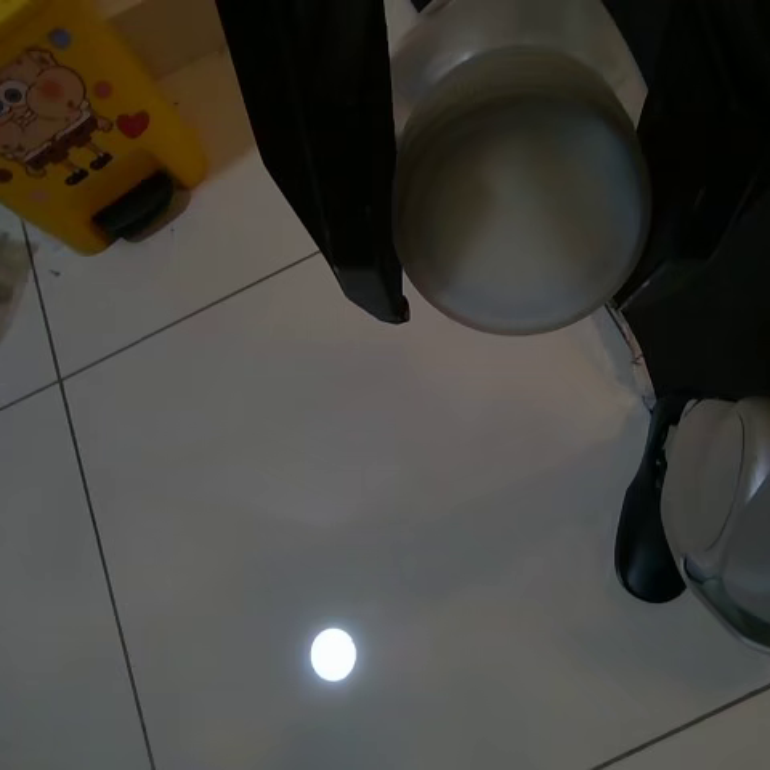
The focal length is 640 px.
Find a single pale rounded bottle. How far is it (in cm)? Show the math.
Location: (520, 201)
Endpoints: (397, 169), (645, 164)
Size in the image = sqrt((645 - 397)^2 + (169 - 164)^2) = 248 px
Actual size ≈ 3.2 cm
Depth = focal length * actual size / size in the image = 640 * 3.2 / 248 = 8.3 cm
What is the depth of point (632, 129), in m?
0.08
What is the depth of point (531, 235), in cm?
8.6
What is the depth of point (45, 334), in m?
0.70
